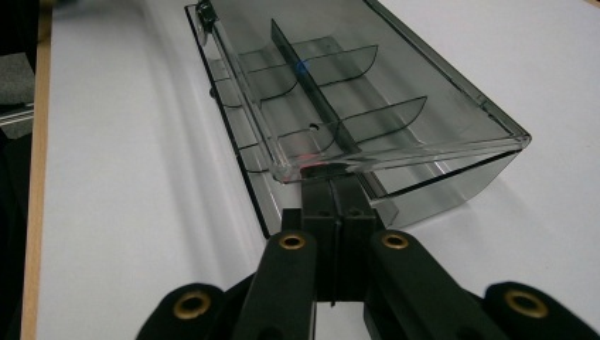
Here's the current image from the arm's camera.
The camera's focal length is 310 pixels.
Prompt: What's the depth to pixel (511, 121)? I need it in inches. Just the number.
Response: 5.7

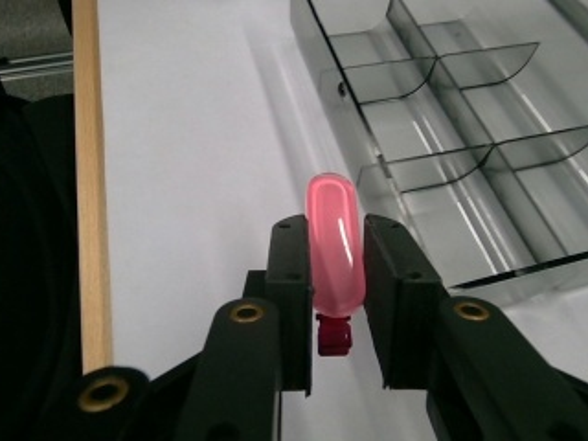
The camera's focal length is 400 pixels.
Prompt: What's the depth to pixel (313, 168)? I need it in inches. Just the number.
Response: 7.5

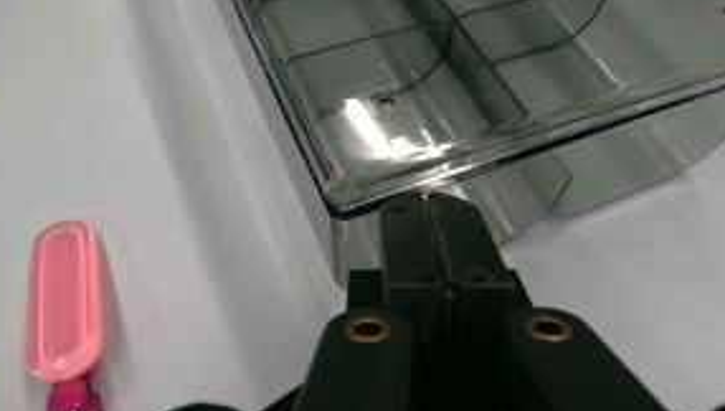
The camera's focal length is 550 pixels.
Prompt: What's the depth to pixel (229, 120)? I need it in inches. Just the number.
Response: 6.7

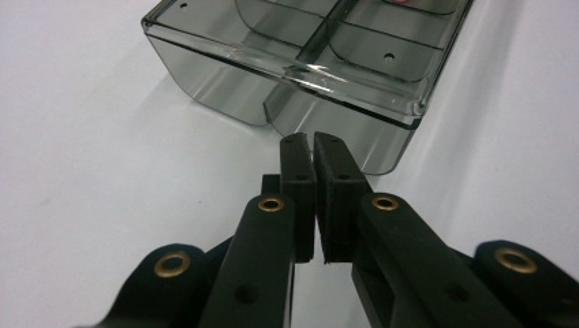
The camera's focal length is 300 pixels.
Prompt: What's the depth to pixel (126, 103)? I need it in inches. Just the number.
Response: 6.9

